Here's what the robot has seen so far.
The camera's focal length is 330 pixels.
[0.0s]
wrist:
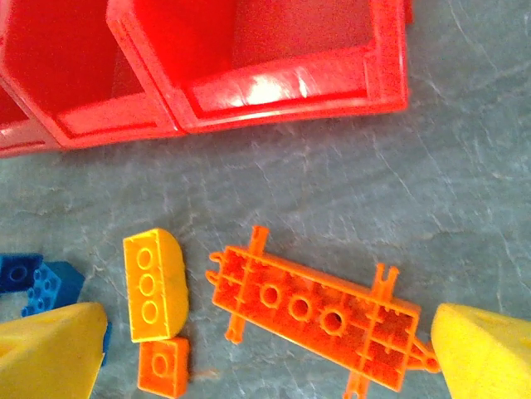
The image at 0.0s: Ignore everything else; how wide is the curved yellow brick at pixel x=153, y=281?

0.038m

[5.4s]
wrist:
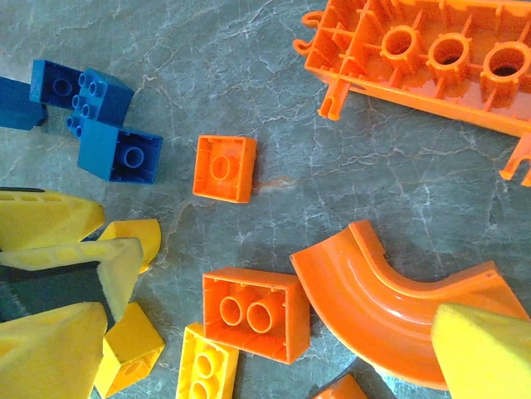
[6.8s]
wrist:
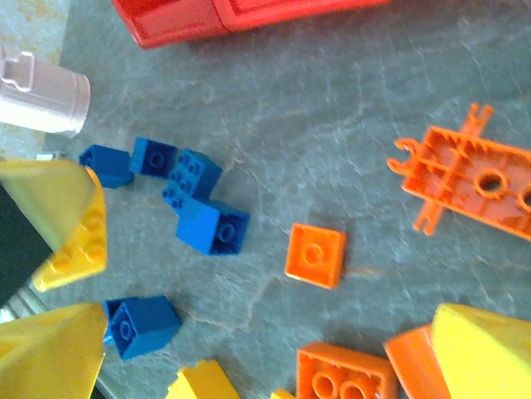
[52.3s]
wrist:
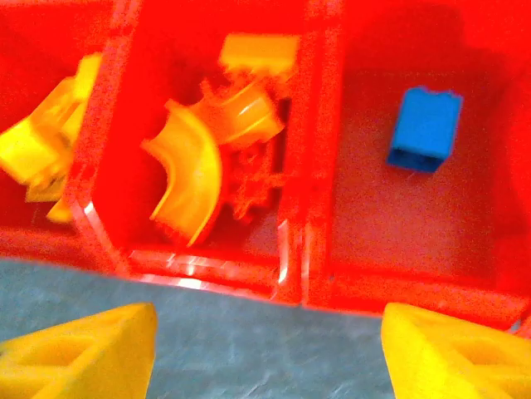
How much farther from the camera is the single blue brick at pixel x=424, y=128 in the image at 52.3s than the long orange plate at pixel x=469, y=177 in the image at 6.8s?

0.042m

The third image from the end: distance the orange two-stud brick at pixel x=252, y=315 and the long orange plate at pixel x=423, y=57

0.121m

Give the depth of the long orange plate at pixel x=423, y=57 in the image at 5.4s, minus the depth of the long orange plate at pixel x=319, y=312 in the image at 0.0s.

-0.040m

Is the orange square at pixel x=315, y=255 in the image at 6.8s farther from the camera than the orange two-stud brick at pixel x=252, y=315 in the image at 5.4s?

yes

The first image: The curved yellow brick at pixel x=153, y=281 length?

0.064m

